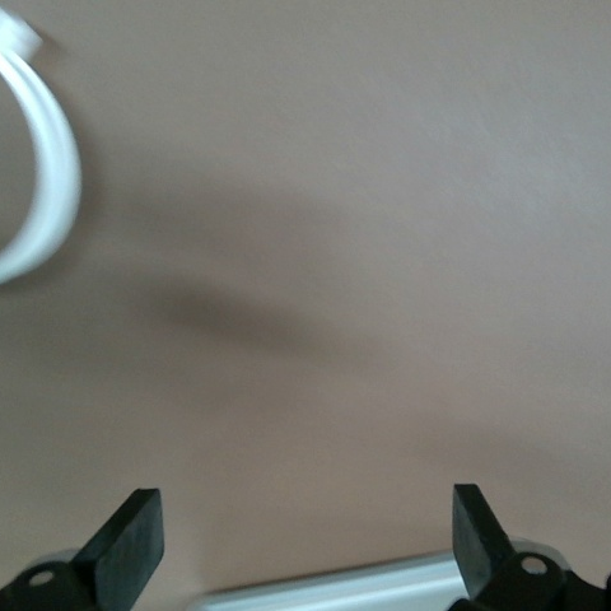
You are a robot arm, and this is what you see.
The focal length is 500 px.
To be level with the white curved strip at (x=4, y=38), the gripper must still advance 4.9 inches.
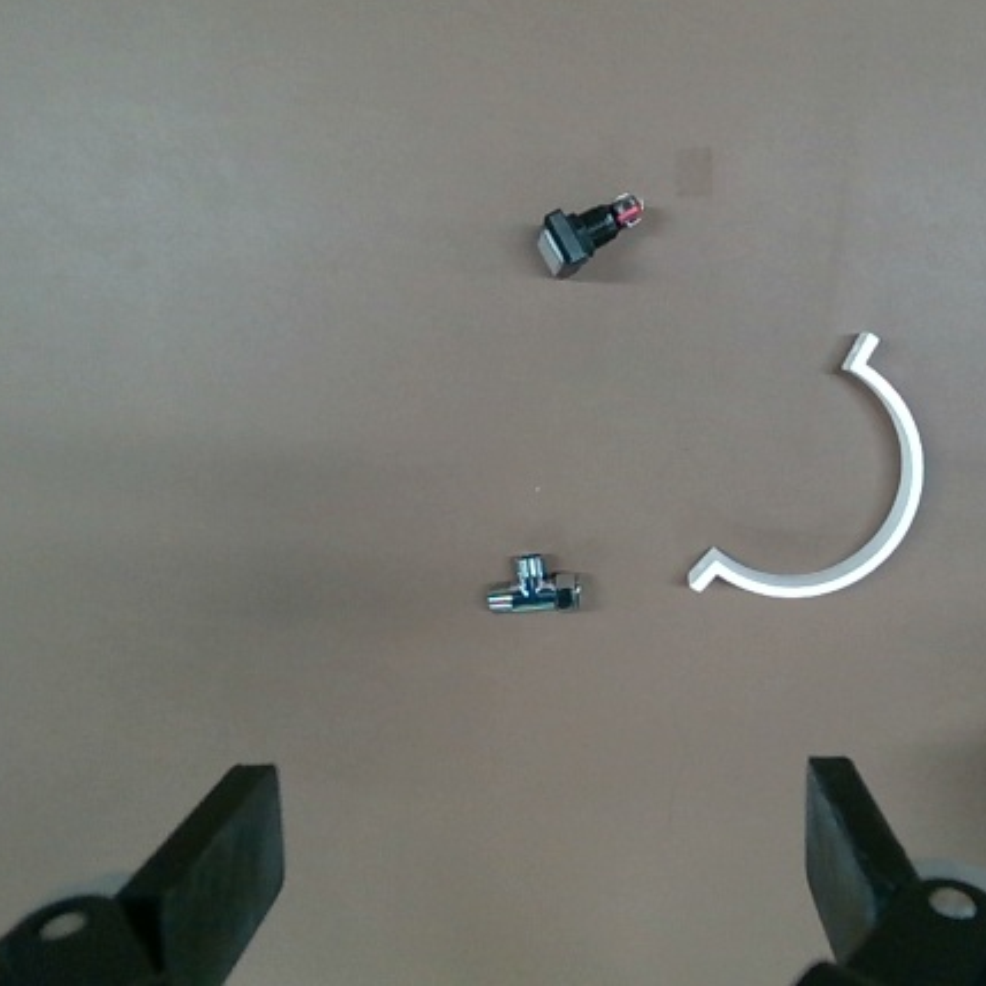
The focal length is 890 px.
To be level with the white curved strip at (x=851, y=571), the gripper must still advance 15.5 inches.
